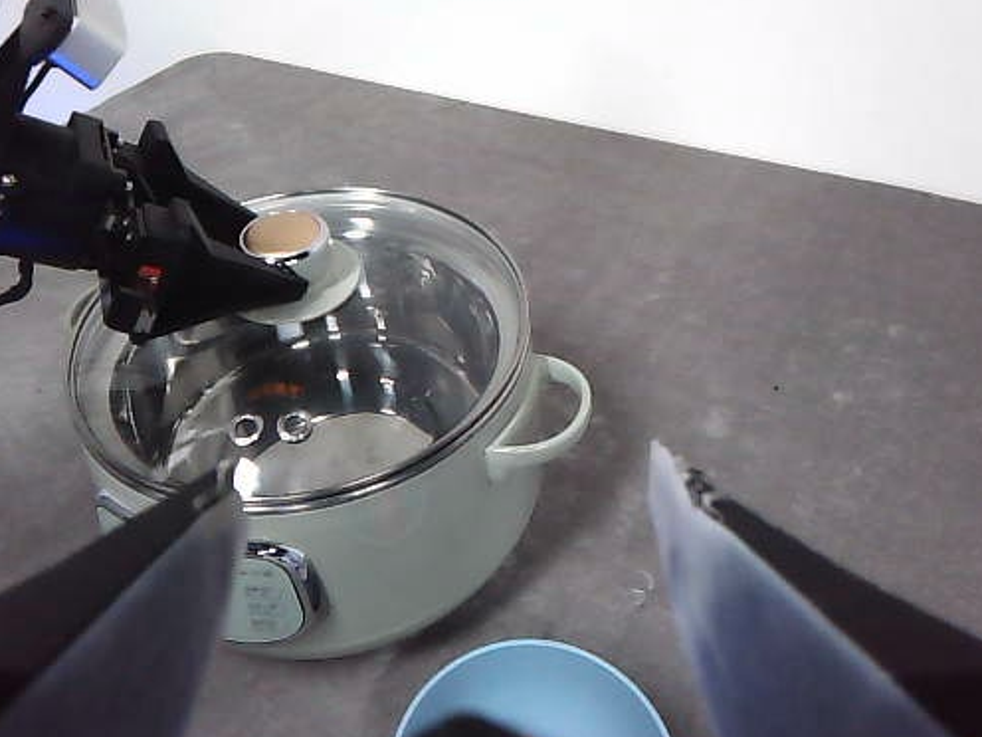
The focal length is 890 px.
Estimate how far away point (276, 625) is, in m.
0.41
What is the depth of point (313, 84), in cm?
102.5
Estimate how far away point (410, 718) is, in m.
0.39
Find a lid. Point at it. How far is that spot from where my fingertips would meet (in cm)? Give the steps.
Where the fingertips would meet: at (452, 486), depth ≈ 13.4 cm
Lid: at (325, 405), depth ≈ 58.1 cm
Ahead = object depth - fingertip depth = 58.1 - 13.4 = 44.7 cm
Right of the fingertips ≈ -8.3 cm
Down from the fingertips ≈ 3.4 cm
Distance = sqrt(ahead^2 + right^2 + down^2) = sqrt(44.7^2 + (-8.3)^2 + 3.4^2) = 45.6 cm
